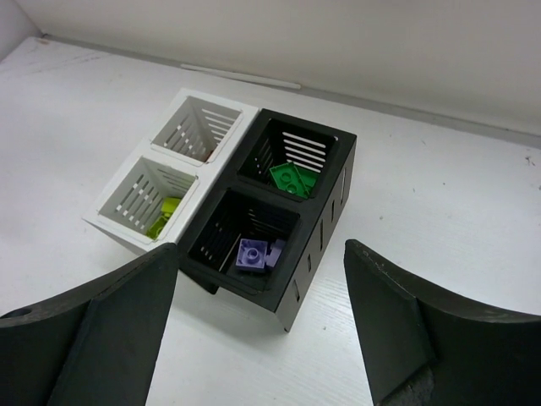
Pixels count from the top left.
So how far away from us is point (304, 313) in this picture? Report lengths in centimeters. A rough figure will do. 38 centimetres
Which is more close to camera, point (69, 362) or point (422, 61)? Point (69, 362)
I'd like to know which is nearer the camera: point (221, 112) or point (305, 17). Point (221, 112)
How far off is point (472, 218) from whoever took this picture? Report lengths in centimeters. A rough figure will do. 41 centimetres
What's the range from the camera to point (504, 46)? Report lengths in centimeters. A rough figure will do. 39 centimetres
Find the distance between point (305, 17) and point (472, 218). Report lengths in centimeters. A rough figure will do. 35 centimetres
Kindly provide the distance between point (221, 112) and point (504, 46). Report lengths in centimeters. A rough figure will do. 34 centimetres
